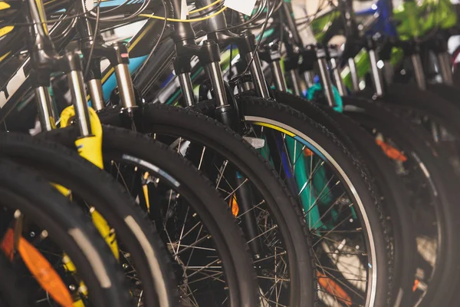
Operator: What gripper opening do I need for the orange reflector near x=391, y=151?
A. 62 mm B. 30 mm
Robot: B.
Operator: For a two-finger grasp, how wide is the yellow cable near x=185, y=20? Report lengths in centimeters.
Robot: 0.4 cm
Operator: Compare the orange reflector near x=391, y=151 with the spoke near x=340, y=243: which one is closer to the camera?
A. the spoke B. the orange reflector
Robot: A.
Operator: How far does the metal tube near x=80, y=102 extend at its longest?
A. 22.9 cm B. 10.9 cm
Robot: B.
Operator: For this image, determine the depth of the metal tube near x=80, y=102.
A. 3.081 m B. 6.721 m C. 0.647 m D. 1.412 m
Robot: D.
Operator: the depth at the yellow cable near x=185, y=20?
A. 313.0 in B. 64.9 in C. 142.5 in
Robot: B.
